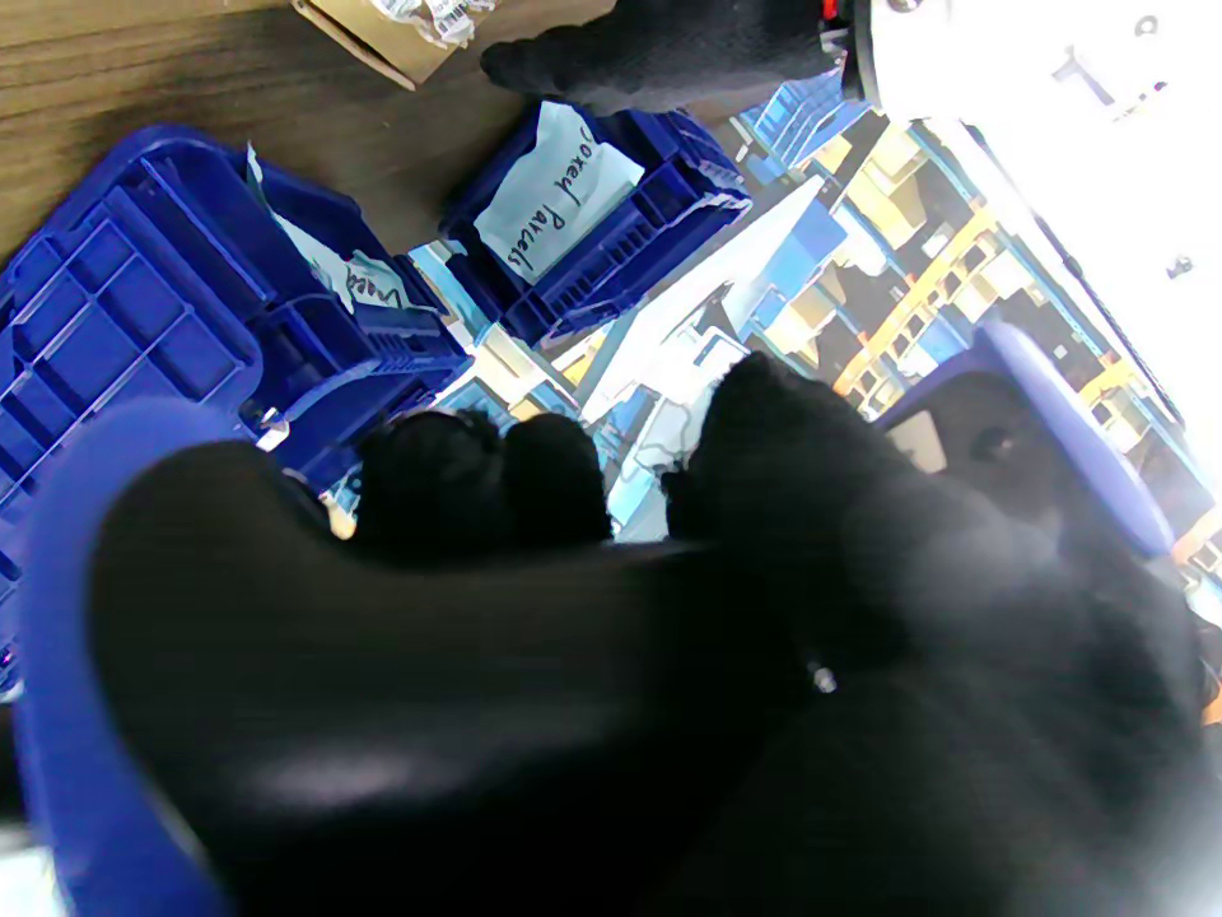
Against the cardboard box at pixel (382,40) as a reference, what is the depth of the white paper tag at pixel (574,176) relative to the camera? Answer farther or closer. Farther
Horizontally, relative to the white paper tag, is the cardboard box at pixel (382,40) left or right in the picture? Left
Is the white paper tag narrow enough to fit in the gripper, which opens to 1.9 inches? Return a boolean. False
